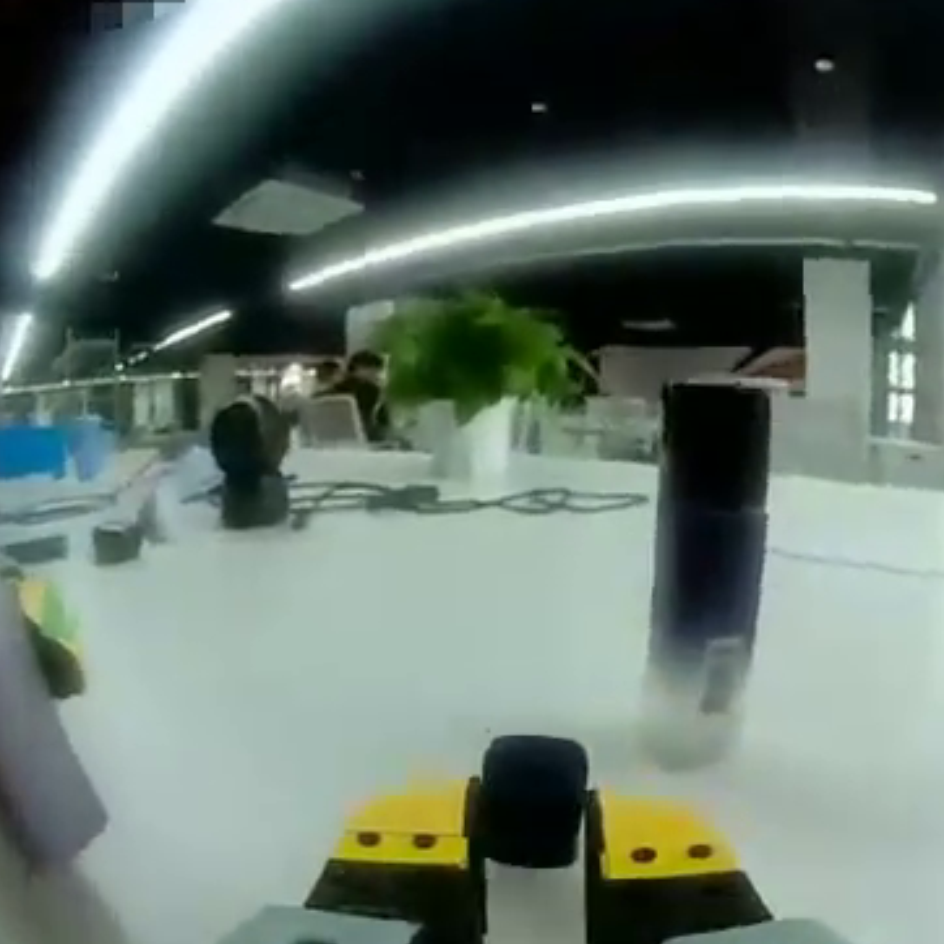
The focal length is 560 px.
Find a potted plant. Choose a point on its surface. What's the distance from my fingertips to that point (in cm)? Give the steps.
Where the fingertips would meet: pixel (602, 750), depth: about 12.8 cm
Potted plant: pixel (470, 353), depth: about 82.4 cm
Ahead = object depth - fingertip depth = 82.4 - 12.8 = 69.6 cm
Right of the fingertips: about -14.4 cm
Down from the fingertips: about -32.0 cm
Total distance = sqrt(ahead^2 + right^2 + down^2) = sqrt(69.6^2 + (-14.4)^2 + (-32.0)^2) = 77.9 cm
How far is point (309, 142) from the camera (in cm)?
256.8
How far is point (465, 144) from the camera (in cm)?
288.8
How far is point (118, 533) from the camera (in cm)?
40.0
